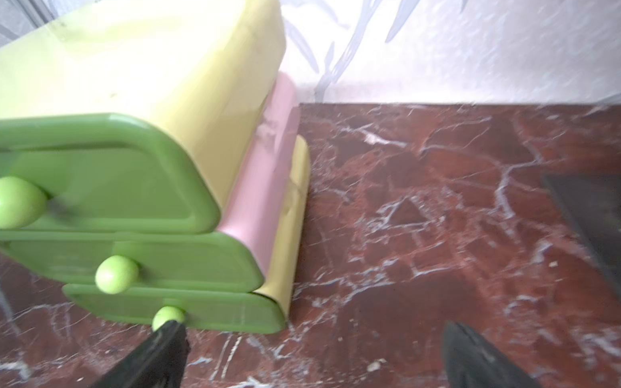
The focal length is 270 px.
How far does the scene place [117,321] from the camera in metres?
0.29

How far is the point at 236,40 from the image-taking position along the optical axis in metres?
0.17

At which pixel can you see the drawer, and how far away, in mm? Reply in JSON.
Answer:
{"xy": [124, 60], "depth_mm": 156}

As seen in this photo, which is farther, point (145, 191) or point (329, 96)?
point (329, 96)

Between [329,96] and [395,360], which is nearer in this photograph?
[395,360]

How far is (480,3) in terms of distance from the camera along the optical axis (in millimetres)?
386

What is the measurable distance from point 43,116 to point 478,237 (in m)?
0.35

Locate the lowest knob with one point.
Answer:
(168, 316)

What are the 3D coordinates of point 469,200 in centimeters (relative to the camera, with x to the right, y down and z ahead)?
(19.2, 0.6, 32.3)

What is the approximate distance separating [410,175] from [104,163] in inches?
13.04

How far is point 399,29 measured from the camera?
43.6 cm

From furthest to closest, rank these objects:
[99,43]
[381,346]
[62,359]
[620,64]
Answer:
1. [620,64]
2. [62,359]
3. [381,346]
4. [99,43]

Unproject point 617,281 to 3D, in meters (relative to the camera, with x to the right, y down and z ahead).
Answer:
(0.273, 0.072, 0.239)

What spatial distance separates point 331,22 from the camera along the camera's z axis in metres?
0.46

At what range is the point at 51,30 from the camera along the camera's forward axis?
0.711ft

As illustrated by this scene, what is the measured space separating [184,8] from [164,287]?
0.672ft

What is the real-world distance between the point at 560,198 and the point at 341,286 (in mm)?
265

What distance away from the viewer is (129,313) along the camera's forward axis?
266mm

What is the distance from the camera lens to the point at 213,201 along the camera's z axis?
5.75 inches
